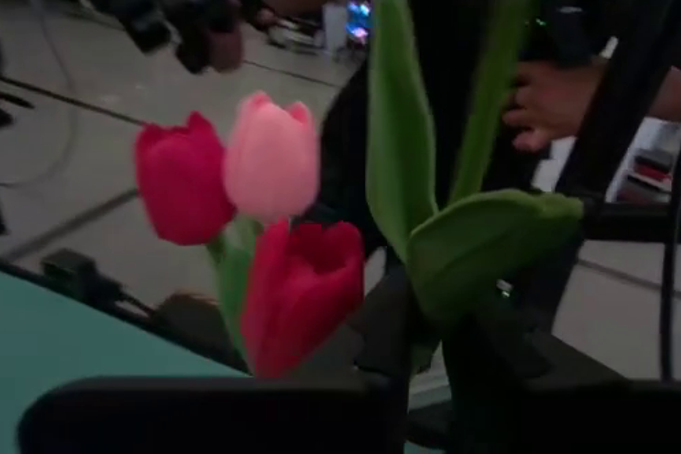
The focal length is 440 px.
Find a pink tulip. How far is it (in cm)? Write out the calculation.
Pixel: (178, 153)
Opposite edges: (173, 129), (194, 243)
Apparent size = √((194 − 173)² + (243 − 129)²) = 116 px
Real size ≈ 4.1 cm
Depth = focal length × real size / apparent size = 440 × 4.1 / 116 = 15.6 cm
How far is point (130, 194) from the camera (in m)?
2.18
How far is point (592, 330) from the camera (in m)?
1.99
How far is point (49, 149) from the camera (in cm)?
236.9
